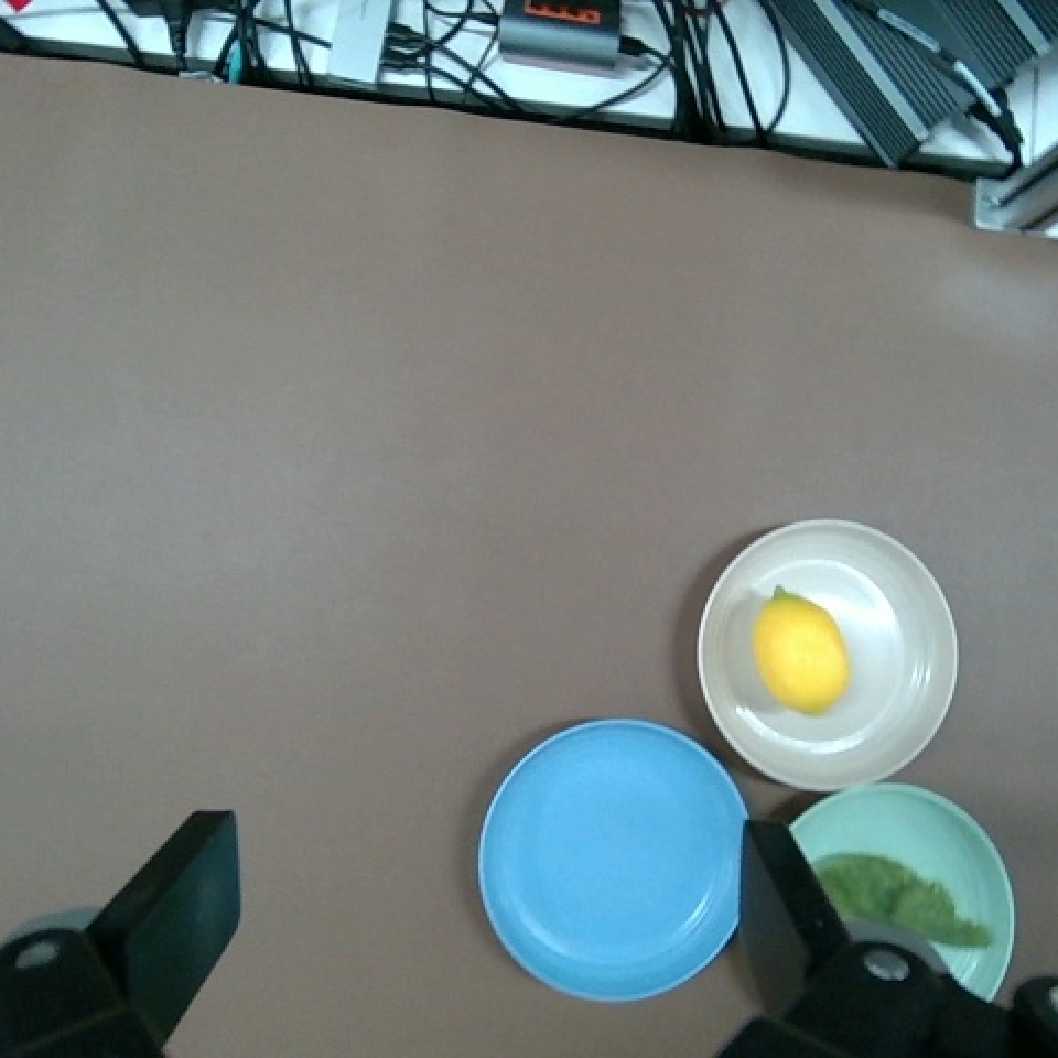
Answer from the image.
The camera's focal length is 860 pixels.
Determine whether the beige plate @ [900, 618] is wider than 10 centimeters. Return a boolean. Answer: True
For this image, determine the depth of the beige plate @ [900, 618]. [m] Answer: 0.647 meters
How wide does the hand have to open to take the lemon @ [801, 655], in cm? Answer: 7.5 centimeters
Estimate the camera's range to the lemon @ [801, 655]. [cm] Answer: 58.2 centimeters
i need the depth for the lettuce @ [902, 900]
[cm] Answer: 63.2 centimeters
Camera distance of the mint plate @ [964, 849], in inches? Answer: 25.0 inches
